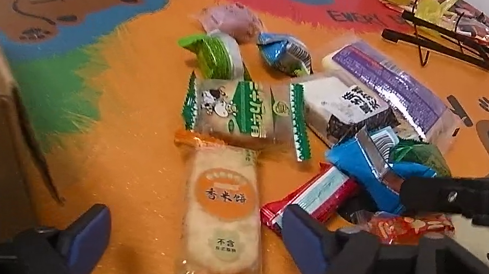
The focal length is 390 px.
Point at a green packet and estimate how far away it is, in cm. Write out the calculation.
Location: (246, 113)
Edge pixels: (182, 110), (305, 122)
Size in the image = √((305 − 182)² + (122 − 110)²) = 124 px
Real size ≈ 7.8 cm
Distance from the camera = focal length × real size ÷ size in the image = 390 × 7.8 ÷ 124 = 24.5 cm
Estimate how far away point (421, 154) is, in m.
0.208
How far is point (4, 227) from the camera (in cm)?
12.7
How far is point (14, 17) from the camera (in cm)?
33.0
